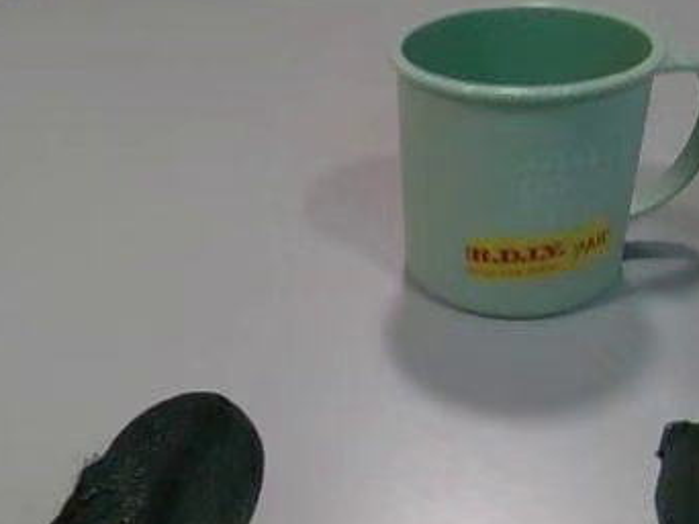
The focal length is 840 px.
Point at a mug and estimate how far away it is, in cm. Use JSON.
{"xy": [540, 152], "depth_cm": 24.3}
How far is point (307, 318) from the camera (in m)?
0.30
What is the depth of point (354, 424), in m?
0.26
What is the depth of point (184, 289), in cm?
31.2
